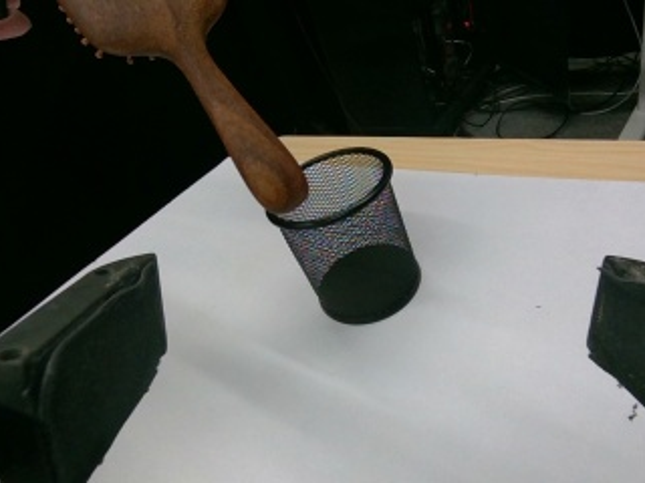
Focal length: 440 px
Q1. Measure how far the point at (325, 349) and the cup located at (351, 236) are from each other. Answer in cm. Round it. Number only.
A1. 9

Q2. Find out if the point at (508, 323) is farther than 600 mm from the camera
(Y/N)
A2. N.

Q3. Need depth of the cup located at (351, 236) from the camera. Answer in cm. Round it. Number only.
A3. 27

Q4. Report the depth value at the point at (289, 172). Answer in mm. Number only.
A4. 245

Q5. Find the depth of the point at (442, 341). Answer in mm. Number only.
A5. 283

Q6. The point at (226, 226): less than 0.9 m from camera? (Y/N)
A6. Y.

